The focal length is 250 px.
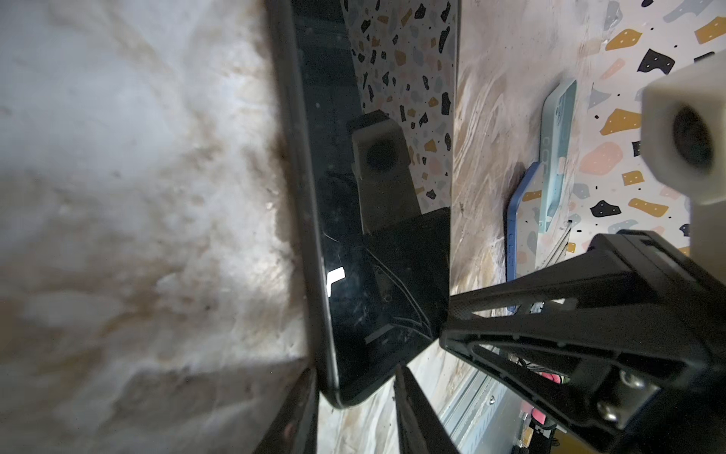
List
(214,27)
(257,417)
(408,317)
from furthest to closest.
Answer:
(408,317) → (257,417) → (214,27)

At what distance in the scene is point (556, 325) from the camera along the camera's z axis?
101 mm

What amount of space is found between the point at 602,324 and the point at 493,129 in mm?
124

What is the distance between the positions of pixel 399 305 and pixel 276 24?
9.4 centimetres

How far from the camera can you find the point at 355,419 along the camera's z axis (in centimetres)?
12.2

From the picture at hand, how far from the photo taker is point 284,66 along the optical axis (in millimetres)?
67

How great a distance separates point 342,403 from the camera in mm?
95

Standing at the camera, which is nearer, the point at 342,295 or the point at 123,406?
the point at 123,406

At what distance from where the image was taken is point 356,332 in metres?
0.09

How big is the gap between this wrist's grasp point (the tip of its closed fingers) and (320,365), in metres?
0.01

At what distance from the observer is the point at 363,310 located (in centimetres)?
9.5

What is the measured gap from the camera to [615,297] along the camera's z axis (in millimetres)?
114

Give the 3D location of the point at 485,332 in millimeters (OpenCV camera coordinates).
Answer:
(56, 39, 113)

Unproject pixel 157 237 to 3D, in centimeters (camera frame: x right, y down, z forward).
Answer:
(-4.4, 0.0, 5.6)

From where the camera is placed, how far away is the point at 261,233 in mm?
73

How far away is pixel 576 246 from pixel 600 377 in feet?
1.94

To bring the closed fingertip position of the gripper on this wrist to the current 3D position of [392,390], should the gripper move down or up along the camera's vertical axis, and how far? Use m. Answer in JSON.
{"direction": "down", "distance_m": 0.027}

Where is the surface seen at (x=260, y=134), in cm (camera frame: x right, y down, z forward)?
(-2.6, -2.6, 6.8)

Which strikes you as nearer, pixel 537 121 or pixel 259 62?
pixel 259 62

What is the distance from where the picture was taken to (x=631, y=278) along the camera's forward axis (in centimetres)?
10.8

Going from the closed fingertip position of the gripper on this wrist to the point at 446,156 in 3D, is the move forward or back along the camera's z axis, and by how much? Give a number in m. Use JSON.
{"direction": "forward", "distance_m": 0.019}

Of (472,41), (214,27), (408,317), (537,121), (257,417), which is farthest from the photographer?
(537,121)

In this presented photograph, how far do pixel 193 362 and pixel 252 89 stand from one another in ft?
0.22

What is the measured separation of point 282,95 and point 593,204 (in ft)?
2.20

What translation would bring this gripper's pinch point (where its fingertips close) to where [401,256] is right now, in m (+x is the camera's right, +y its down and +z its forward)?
(0.018, -0.044, 0.007)

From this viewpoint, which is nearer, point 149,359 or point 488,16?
point 149,359

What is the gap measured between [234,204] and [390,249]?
56 mm
